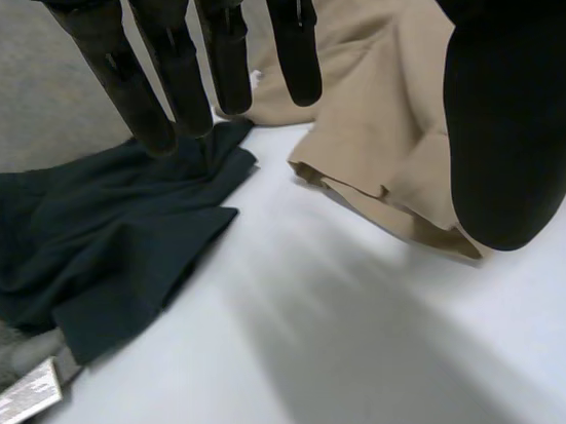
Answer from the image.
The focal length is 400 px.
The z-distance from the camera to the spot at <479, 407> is 17.1 cm.
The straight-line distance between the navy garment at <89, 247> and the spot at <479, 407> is 30.5 cm.
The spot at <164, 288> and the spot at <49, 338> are 10.4 cm apart.
